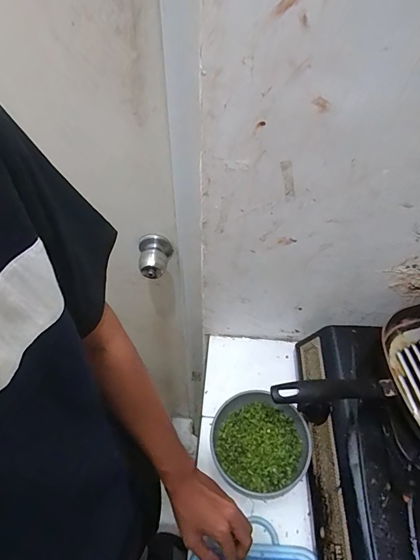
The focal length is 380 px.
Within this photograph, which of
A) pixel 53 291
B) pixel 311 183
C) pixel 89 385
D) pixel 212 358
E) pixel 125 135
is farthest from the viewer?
pixel 212 358

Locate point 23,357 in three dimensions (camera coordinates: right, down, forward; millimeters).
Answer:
(-133, 55, 268)

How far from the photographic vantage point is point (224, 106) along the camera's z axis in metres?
0.413

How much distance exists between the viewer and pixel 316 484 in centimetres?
58.1

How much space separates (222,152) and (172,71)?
11.3 cm

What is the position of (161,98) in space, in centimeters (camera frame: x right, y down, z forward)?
(-6.3, -23.8, 49.4)

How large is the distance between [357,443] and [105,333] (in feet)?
1.353

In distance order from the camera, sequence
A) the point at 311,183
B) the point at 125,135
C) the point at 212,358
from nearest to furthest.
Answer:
1. the point at 311,183
2. the point at 125,135
3. the point at 212,358

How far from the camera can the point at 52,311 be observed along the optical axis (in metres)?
0.286

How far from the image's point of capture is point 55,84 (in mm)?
497

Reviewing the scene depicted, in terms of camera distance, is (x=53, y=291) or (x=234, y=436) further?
(x=234, y=436)

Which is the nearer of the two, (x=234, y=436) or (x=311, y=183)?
(x=311, y=183)

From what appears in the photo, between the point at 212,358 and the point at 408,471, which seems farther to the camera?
the point at 212,358

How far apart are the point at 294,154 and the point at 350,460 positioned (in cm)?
43.6

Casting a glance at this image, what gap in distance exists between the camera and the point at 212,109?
0.419m

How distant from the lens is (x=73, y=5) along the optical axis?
42.8 cm

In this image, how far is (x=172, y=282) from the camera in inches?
31.63

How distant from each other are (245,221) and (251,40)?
236 millimetres

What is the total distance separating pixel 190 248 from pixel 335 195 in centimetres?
27.8

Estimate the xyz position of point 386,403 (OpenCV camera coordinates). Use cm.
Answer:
(27.2, 19.0, 58.0)

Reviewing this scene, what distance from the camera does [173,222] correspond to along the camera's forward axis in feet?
2.160

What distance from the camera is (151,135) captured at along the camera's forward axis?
1.772 feet

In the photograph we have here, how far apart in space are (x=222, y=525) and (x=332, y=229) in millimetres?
434
